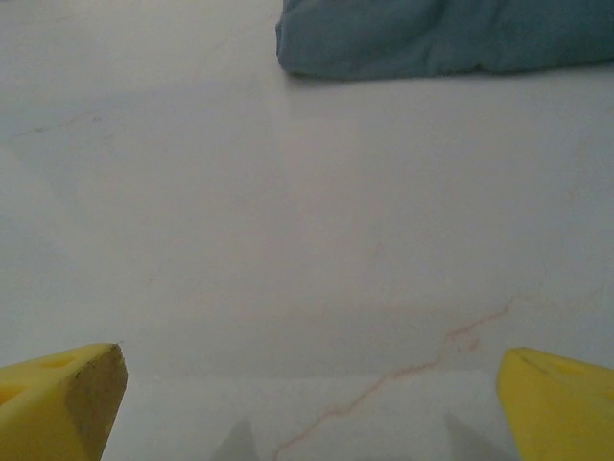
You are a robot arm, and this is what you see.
If you measured from the camera, would the spot at (93,208) or the spot at (495,409) be closer? the spot at (495,409)
If you measured from the camera, would the spot at (517,402) or the spot at (187,214) be closer? the spot at (517,402)
If you measured from the camera, would the spot at (577,180) or the spot at (504,99) be closer? the spot at (577,180)
Camera-to-spot at (410,121) range? Roughly is fine. roughly 8 inches
